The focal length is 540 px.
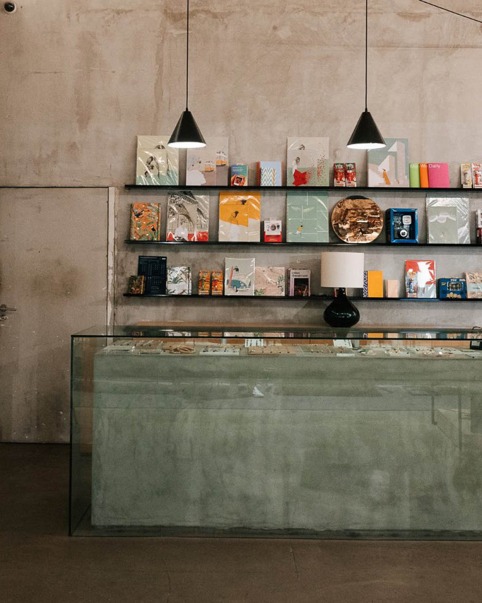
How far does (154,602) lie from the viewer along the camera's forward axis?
247 centimetres

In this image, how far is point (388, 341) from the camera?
3043mm

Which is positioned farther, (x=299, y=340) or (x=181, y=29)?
(x=181, y=29)

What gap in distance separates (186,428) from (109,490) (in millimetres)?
559

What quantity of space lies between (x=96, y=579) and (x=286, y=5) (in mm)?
4808

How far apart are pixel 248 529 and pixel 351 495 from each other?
614mm

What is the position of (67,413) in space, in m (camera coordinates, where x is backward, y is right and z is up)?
(-5.02, -1.61, -1.04)

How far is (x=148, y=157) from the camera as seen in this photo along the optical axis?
16.2 ft

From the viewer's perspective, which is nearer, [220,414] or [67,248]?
[220,414]

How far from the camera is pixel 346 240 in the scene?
495 cm

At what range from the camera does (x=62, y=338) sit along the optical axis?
5.05 m

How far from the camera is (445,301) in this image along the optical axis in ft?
16.2

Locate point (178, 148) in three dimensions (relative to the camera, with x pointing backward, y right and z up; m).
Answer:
(-4.92, -0.57, 1.39)

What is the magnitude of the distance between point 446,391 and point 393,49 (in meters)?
3.39

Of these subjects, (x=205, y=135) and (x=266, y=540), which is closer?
(x=266, y=540)

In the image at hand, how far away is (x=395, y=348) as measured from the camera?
304 cm

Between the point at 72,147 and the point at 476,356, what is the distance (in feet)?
12.8

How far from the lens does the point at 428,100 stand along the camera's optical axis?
16.2ft

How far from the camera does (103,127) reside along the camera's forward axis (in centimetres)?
498

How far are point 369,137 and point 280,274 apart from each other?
64.1 inches

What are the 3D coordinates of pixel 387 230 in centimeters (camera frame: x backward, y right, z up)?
(-497, 134, 65)
